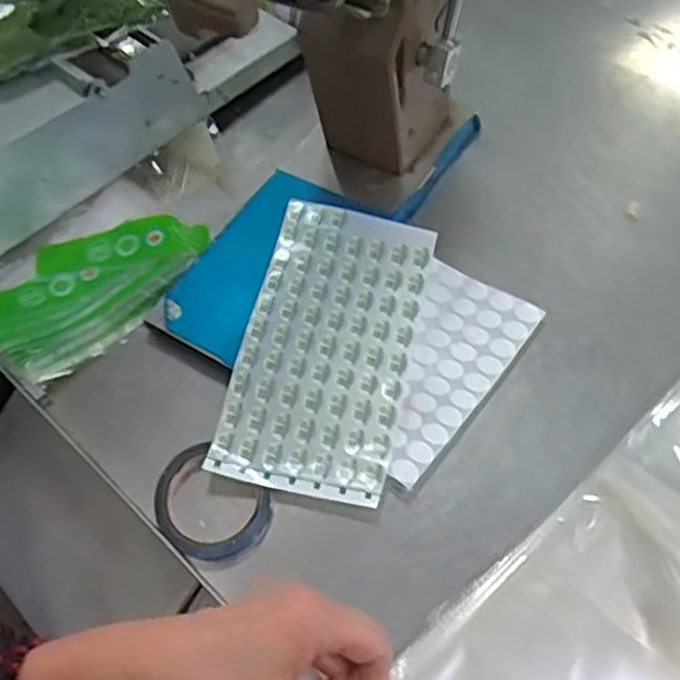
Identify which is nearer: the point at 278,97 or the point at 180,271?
the point at 180,271

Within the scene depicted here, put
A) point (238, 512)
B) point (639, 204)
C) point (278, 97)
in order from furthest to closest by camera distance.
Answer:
point (278, 97) > point (639, 204) > point (238, 512)

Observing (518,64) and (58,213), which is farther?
(518,64)

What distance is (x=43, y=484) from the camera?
120.8cm

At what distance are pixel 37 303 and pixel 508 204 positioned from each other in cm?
44.9

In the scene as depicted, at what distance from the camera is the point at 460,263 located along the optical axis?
2.190 ft

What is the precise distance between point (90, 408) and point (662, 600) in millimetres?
461

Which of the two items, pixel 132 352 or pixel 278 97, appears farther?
pixel 278 97

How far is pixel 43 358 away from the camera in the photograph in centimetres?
60.5

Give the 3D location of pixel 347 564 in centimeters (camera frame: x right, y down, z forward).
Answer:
(0.5, 16.6, 53.1)

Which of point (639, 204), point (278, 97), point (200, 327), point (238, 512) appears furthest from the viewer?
point (278, 97)

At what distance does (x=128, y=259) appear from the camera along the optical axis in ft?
2.169

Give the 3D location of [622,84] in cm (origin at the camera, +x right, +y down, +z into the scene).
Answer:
(30.7, -27.7, 79.7)

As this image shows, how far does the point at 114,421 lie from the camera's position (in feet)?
1.978

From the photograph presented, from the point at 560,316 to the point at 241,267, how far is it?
288 millimetres

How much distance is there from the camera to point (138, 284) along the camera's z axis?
0.646m

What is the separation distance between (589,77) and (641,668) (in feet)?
2.004

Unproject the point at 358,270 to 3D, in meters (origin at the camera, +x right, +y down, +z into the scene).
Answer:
(0.016, -0.062, 0.647)

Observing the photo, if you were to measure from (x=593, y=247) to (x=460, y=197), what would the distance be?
0.440 ft

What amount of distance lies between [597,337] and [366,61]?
0.995 feet

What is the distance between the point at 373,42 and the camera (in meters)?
0.575

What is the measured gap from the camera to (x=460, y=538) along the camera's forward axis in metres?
0.537

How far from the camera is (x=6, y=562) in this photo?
118.8 centimetres
